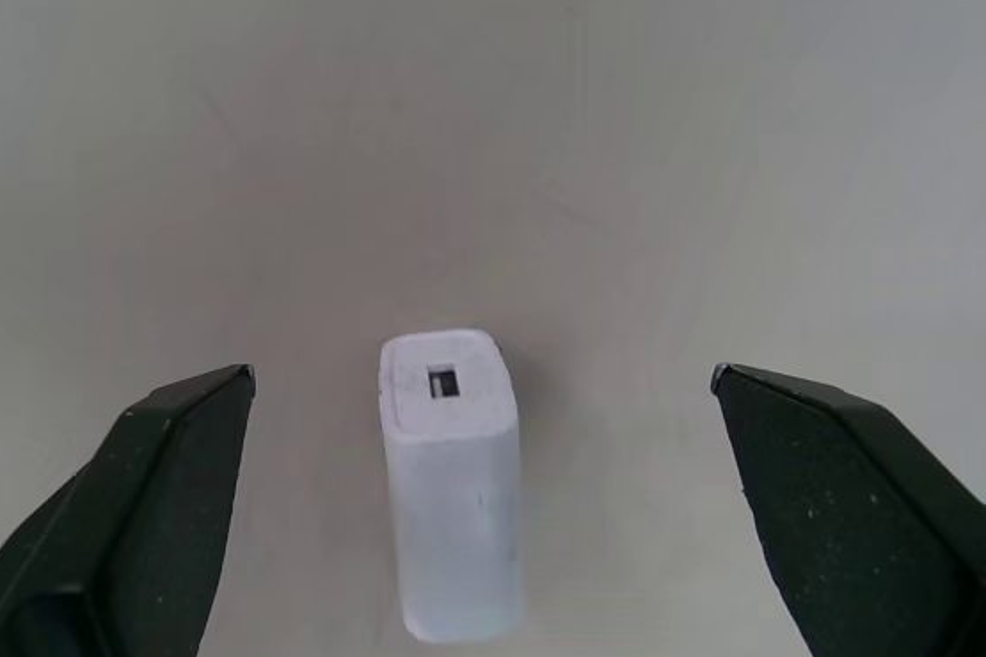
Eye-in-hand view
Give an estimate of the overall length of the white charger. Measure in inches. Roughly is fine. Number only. 2
